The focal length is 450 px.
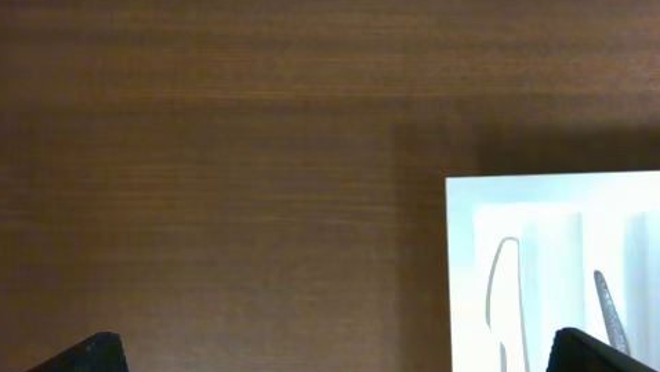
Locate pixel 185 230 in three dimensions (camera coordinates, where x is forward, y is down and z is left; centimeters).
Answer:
(36.4, 3.6, 11.6)

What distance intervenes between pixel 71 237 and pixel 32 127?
9.7 cm

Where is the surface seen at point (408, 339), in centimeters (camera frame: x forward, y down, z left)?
(34.8, 12.0, -6.1)

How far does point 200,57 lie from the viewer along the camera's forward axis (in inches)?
14.52

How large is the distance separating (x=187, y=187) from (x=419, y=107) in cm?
19.7

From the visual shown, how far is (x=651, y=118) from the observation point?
1.123 feet

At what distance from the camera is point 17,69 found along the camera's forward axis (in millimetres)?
379

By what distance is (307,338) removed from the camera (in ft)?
1.158

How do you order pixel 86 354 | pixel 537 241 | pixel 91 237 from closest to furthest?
pixel 86 354 < pixel 537 241 < pixel 91 237

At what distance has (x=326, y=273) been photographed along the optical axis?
0.354 meters

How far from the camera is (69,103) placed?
0.375 meters

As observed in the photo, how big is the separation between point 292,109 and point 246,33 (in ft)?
0.239

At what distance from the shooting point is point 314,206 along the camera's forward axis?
14.07 inches

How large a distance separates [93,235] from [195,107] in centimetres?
13.4

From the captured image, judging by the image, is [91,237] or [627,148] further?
[91,237]

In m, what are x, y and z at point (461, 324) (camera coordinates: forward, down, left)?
(0.301, 0.094, -0.090)

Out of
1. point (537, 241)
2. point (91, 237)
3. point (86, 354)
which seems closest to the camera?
point (86, 354)

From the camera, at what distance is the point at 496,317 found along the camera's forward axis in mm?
344

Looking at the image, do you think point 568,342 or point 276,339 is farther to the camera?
point 276,339

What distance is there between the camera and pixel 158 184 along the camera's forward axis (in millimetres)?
367

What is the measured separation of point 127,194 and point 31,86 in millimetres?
123

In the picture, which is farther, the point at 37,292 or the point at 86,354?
the point at 37,292

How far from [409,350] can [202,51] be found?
0.954 ft
